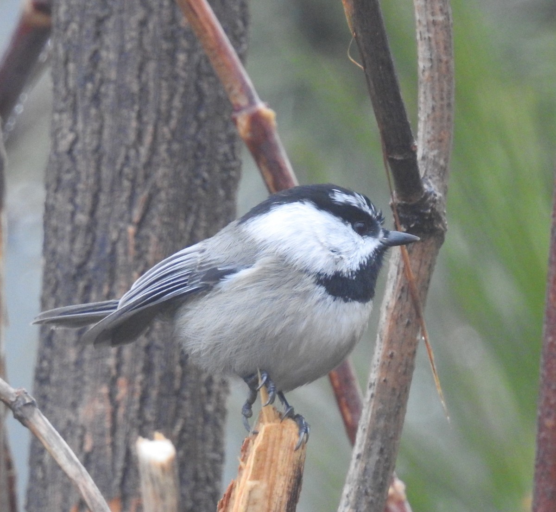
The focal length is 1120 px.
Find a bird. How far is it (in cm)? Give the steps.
Location: (261, 292)
Endpoints: (33, 322), (417, 239)
Size in pixels = √((417 - 33)² + (322 - 239)²) = 393 px
True size ≈ 11.8 cm
Distance from the camera = focal length · true size / size in pixels = 1120 · 11.8 / 393 = 33.6 cm
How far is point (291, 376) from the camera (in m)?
0.332
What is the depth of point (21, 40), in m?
0.397
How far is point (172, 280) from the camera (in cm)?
34.7
